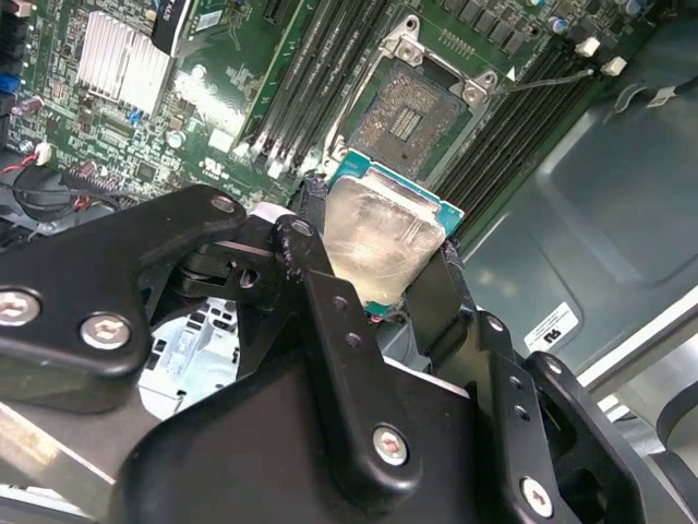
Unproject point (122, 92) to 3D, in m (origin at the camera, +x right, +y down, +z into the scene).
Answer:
(-0.131, -0.098, 0.251)

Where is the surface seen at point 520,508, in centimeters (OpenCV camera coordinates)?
(2.6, 3.7, 6.3)

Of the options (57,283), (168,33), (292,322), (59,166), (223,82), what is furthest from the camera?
(59,166)

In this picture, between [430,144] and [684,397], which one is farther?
[684,397]

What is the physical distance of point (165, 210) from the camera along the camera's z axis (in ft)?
0.30

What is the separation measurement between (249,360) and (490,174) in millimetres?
231

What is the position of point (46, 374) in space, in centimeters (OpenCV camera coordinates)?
(-3.8, 1.4, 5.4)

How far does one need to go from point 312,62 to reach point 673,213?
195 millimetres

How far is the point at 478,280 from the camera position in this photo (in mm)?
293

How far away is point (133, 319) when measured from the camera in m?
0.06

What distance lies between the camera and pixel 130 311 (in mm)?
65

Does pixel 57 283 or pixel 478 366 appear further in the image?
pixel 478 366

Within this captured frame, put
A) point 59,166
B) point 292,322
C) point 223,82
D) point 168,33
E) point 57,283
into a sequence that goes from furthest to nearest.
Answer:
point 59,166, point 223,82, point 168,33, point 292,322, point 57,283

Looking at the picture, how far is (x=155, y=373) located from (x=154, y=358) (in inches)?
0.47

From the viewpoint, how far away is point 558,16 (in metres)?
0.23

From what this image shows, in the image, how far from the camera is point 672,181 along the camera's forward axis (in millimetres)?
194

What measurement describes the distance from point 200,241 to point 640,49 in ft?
0.90

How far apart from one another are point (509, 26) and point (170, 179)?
22.7cm

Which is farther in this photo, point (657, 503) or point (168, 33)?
point (168, 33)

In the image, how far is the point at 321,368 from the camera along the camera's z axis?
0.238 feet

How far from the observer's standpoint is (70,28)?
239mm

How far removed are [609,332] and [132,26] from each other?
0.28 meters

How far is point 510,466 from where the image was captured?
0.229 feet
